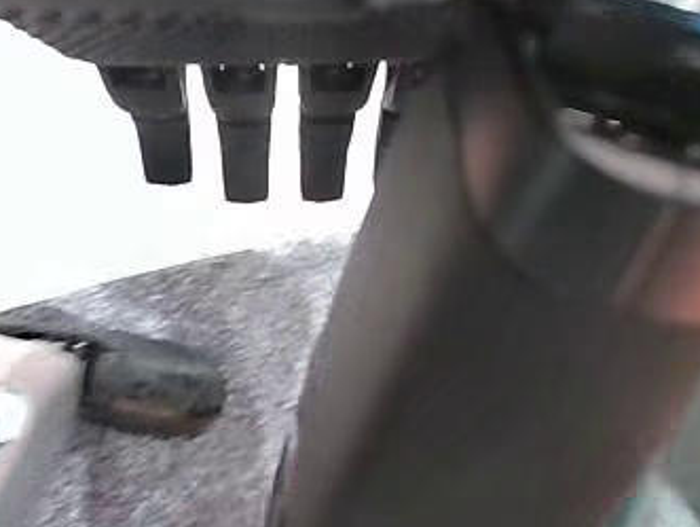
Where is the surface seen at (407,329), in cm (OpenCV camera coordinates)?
(0.5, 0.6, 5.7)

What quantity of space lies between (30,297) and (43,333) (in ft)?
0.10

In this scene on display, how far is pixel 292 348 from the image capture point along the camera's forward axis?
0.52m

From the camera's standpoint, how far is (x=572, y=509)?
0.07 metres

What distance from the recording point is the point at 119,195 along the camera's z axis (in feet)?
1.65

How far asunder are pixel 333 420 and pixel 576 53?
4.3 centimetres

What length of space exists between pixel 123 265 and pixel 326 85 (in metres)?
0.40

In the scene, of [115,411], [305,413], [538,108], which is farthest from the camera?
[115,411]

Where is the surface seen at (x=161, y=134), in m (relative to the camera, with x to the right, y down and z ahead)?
(-0.043, -0.029, 0.142)

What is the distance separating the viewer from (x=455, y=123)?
53 mm

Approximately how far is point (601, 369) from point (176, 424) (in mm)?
452

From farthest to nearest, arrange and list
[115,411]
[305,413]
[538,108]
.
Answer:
1. [115,411]
2. [305,413]
3. [538,108]

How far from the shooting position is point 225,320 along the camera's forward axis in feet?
1.66

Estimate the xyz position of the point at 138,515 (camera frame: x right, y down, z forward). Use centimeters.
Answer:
(-15.3, 18.2, 46.2)

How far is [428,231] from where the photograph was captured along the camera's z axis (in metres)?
0.06

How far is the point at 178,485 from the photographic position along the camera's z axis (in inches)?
18.67

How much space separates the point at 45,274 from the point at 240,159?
14.36 inches

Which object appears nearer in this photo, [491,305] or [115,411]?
[491,305]

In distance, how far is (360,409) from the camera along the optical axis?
0.209 ft

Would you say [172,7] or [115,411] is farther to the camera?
[115,411]

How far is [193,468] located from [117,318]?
0.415ft

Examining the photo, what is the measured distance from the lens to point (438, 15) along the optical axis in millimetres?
60

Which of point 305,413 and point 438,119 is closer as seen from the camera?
point 438,119
